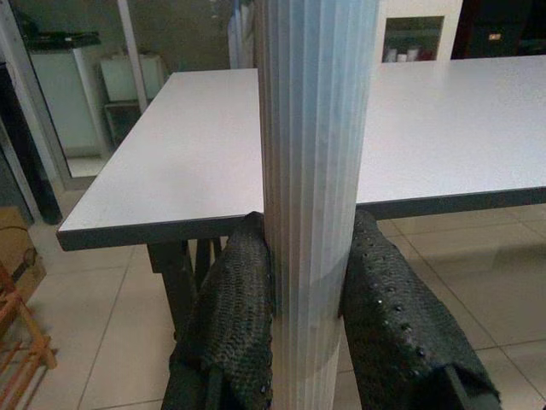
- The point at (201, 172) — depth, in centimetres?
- around 32.0 centimetres
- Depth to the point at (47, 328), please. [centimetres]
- around 103.1 centimetres
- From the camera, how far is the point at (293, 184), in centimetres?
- around 6.8 centimetres
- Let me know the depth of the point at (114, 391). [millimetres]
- around 857 millimetres
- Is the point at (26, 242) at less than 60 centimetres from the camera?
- no
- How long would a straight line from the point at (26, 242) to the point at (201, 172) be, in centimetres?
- around 113.8 centimetres
